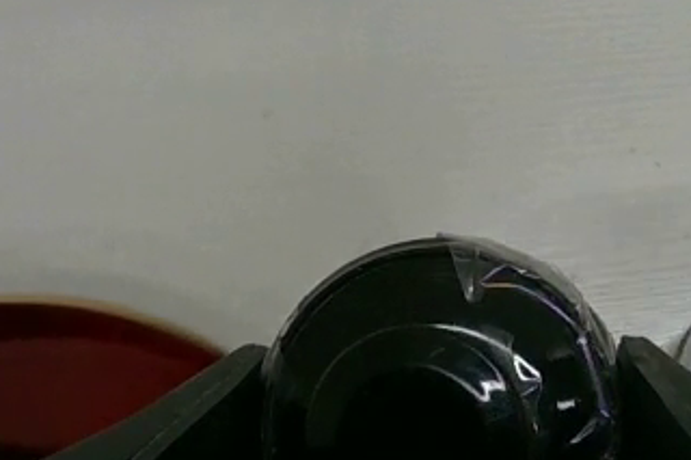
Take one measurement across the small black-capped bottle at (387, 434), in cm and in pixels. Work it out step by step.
Real span ≈ 4.9 cm
Endpoints: (264, 447), (616, 410)
Span in the image = √((616 - 264)² + (447 - 410)²) = 354 px
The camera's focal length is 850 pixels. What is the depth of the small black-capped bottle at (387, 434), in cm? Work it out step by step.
Depth = focal length × real span / span in the image = 850 × 4.9 / 354 = 11.8 cm
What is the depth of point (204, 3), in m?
0.333
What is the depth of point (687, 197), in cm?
30.6
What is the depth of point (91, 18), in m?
0.333
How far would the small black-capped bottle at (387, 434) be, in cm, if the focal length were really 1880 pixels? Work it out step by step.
Depth = focal length × real span / span in the image = 1880 × 4.9 / 354 = 26.0 cm
